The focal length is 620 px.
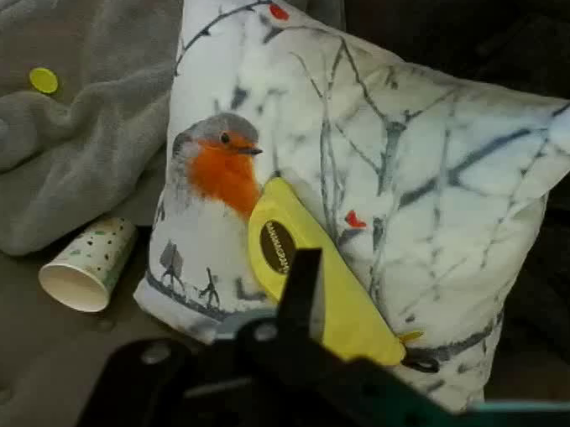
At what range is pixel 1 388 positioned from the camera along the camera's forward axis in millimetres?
754

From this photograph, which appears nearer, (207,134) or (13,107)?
(207,134)

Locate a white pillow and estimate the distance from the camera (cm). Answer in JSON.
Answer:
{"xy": [424, 164], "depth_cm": 54.0}

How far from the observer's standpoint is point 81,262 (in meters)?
0.794

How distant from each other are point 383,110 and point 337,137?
0.160 feet

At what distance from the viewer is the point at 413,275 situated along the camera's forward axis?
0.564 m

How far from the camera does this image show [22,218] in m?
0.827

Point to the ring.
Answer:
(43,80)

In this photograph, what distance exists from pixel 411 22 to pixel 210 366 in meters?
0.709

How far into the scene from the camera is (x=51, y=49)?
2.529 ft

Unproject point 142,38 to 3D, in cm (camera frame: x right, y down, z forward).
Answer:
(-16.5, -20.8, 75.5)

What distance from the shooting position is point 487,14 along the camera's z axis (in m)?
0.709

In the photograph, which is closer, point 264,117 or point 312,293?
point 312,293

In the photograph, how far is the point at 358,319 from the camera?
55.5 centimetres

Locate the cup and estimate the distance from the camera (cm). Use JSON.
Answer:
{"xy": [93, 257], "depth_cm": 80.4}

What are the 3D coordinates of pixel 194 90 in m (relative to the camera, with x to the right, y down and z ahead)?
(-0.087, -0.122, 0.625)

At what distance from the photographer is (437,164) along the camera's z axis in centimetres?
53.6

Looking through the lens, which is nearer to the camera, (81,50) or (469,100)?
(469,100)

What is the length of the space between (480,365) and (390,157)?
24.2cm

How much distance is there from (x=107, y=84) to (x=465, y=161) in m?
0.460
